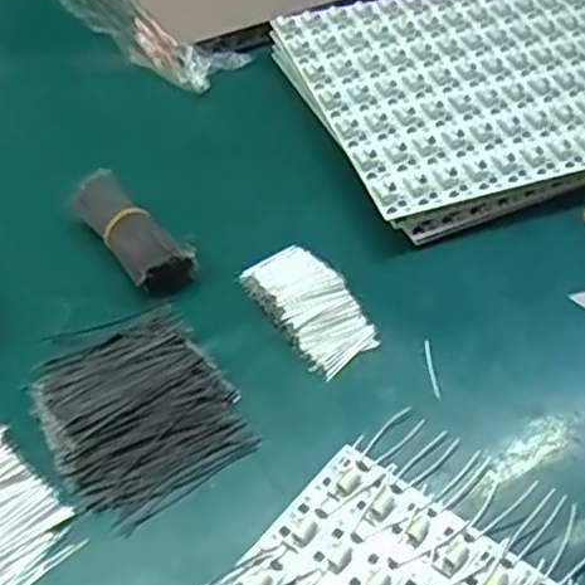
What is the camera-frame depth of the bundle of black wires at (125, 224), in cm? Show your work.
Opposite edges: (78, 184), (183, 287)
True size across the view: about 9.4 cm
Apparent size = sqrt((183 - 78)^2 + (287 - 184)^2) = 147 px
Focal length: about 820 px
Distance = focal length * true size / apparent size = 820 * 9.4 / 147 = 52.4 cm
